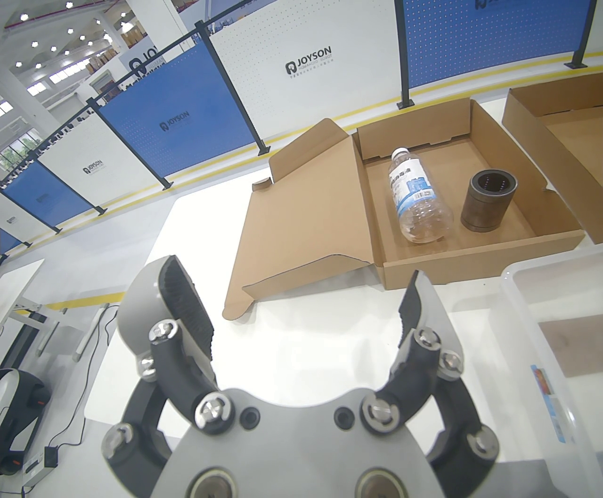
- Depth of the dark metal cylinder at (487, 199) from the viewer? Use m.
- 0.26 metres
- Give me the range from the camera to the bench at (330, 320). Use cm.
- 32 centimetres
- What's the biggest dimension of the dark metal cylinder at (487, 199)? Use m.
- 0.08 metres
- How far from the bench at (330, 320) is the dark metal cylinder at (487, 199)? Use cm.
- 25 centimetres
